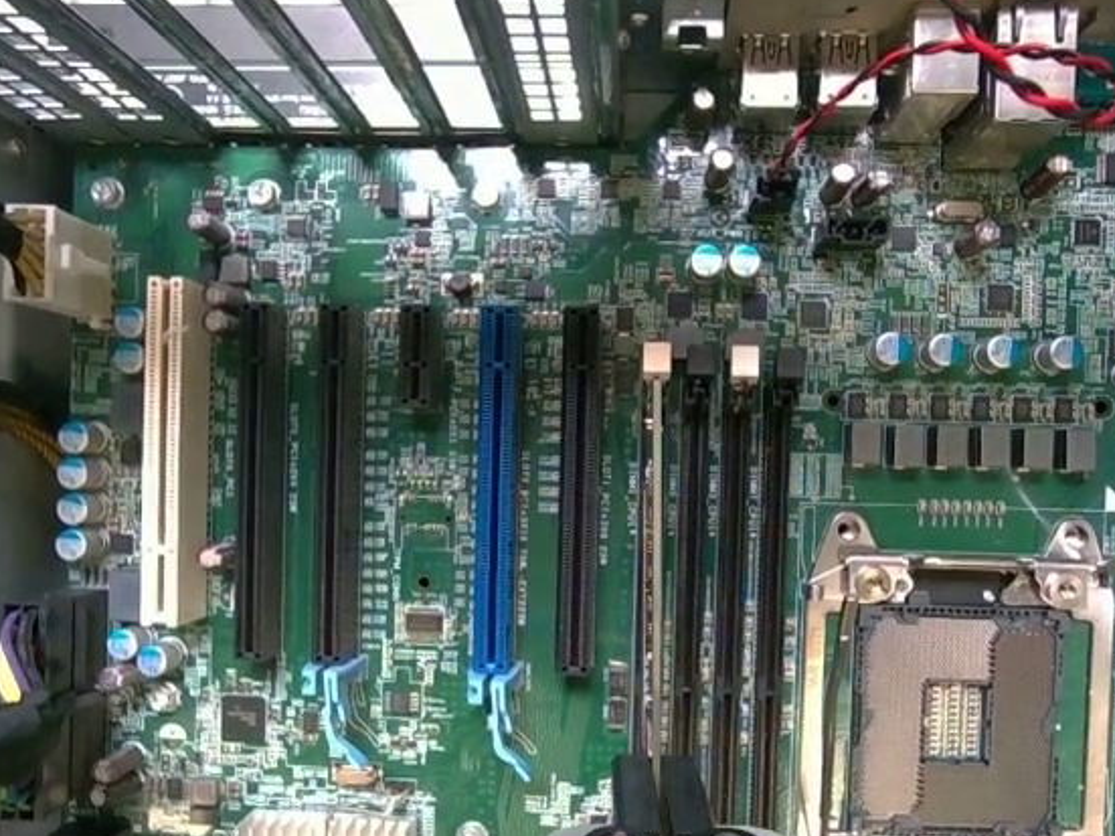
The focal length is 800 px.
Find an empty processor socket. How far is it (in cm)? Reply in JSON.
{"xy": [956, 715], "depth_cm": 19.8}
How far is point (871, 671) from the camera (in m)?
0.199
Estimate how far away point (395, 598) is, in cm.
20.6
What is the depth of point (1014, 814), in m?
0.197
